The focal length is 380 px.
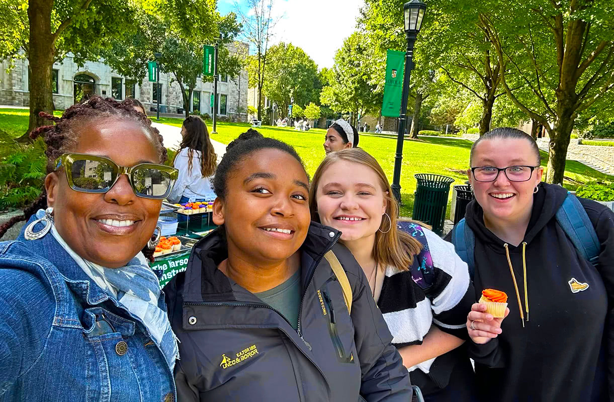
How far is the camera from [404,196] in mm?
12125

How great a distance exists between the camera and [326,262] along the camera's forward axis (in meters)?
1.93

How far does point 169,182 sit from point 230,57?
41.2 meters

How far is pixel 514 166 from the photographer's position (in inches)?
99.4

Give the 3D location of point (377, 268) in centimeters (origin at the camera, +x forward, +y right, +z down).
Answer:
(239, 44, 42)

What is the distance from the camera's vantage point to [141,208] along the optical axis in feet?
4.75

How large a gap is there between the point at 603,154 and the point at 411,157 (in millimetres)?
19601

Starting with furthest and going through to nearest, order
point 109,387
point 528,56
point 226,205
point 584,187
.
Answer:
point 528,56 → point 584,187 → point 226,205 → point 109,387

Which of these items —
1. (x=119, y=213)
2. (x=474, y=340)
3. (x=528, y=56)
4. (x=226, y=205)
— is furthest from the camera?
(x=528, y=56)

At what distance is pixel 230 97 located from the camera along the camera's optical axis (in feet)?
192

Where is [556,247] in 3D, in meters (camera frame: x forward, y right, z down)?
(2.42, 1.57, 0.29)

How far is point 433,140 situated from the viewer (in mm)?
45188

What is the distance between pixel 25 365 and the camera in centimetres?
102

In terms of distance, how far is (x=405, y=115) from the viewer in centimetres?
932

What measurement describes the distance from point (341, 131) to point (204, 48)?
61.1 ft

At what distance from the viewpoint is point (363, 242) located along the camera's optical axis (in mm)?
2389

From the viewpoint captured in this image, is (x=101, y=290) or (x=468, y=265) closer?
(x=101, y=290)

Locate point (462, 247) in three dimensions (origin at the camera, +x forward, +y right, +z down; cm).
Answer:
(265, 107, 32)

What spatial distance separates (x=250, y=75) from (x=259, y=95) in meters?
8.12

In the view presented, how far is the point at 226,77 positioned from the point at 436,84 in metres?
36.4

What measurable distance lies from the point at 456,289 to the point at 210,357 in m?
1.45

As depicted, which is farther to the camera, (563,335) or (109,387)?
(563,335)

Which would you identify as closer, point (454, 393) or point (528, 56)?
point (454, 393)
